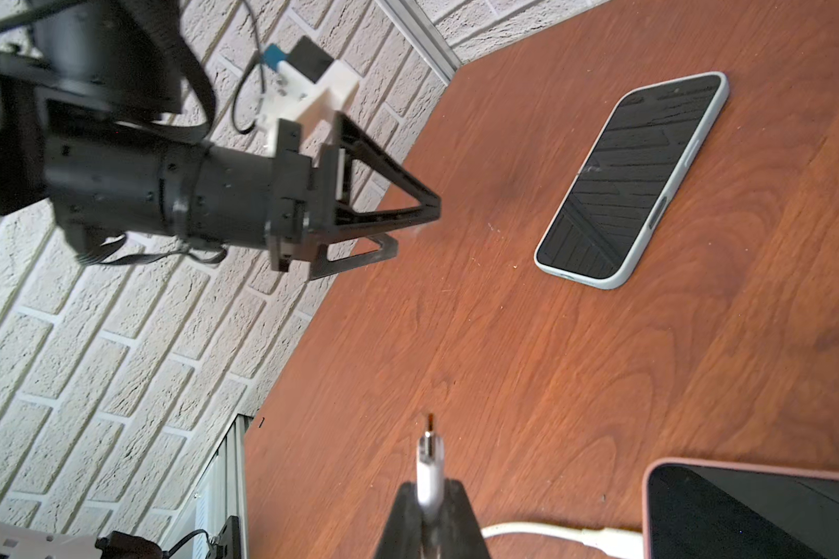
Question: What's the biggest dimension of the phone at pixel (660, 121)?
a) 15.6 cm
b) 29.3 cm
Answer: a

